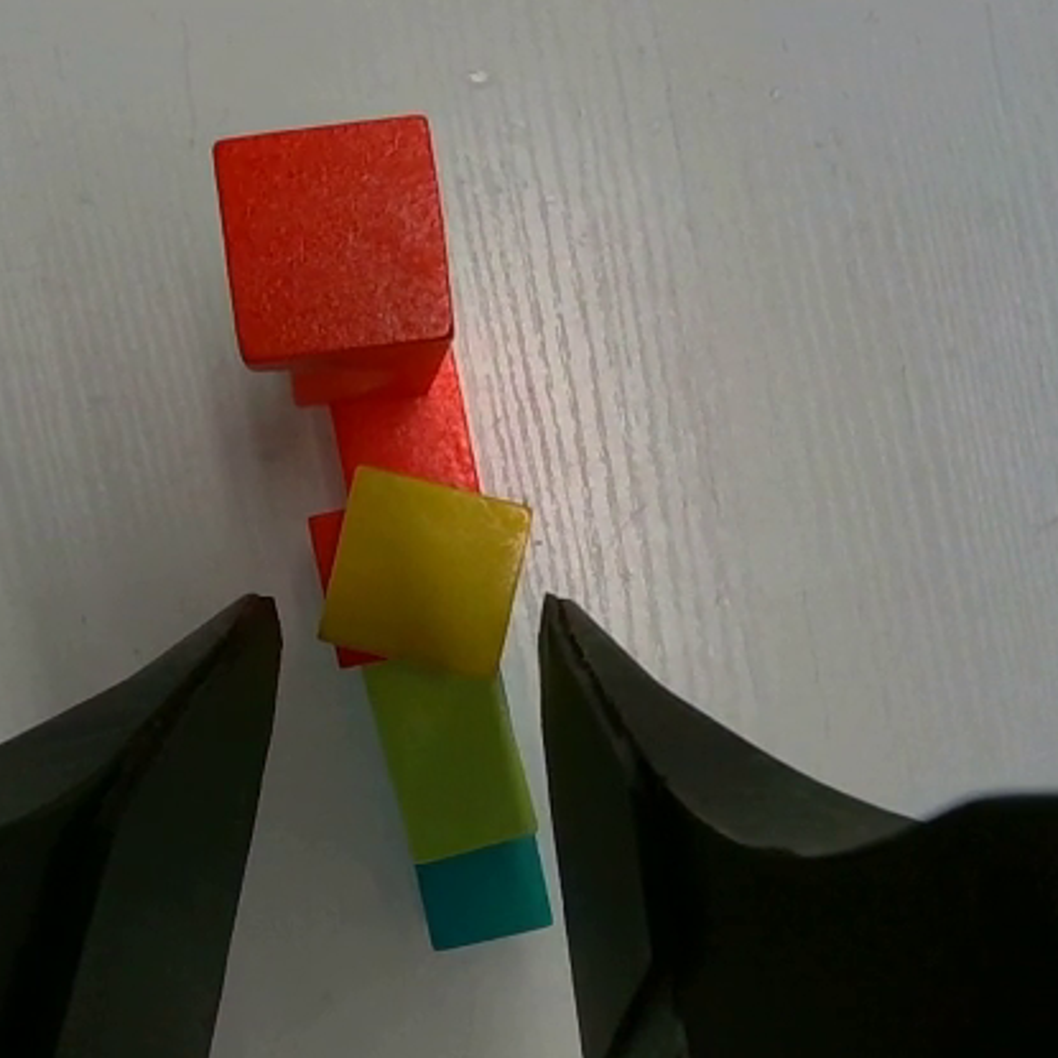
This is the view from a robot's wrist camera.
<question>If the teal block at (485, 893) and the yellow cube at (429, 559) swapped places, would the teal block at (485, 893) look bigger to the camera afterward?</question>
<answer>yes</answer>
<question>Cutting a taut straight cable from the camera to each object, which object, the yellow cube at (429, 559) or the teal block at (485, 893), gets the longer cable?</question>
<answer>the teal block</answer>
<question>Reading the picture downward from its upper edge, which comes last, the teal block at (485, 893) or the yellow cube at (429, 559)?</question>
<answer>the teal block</answer>
